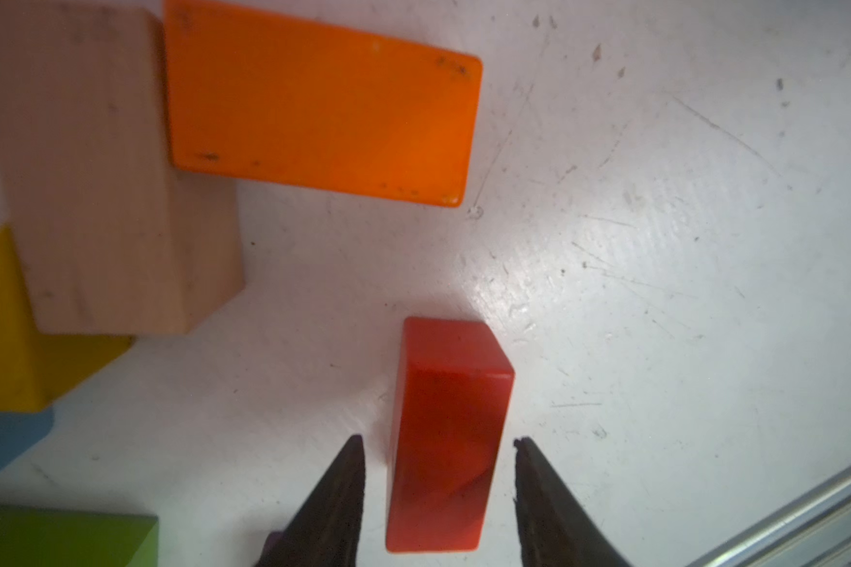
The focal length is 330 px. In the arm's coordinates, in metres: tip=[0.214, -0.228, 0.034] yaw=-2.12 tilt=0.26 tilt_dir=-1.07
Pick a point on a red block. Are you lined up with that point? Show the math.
Red block: pixel (447, 382)
Spot straight below the gripper: (436, 454)
Offset right in the image ≈ 0.001 m
Offset up in the image ≈ 0.027 m
Image right, in the arm's axes = (cos(yaw), sin(yaw)) = (cos(-2.12), sin(-2.12)) = (-0.522, -0.853)
Image up, in the arm's axes = (-sin(yaw), cos(yaw)) = (0.853, -0.522)
Move = offset right × image right + offset up × image up = 0.001 × (-0.522, -0.853) + 0.027 × (0.853, -0.522) = (0.023, -0.015) m
New position = tip + move = (0.214, -0.228) + (0.023, -0.015) = (0.237, -0.243) m
Distance to move = √(0.023² + (-0.015)²) = 0.027 m
Lined up (within 0.02 m)? 0.027 ≥ 0.02, so no
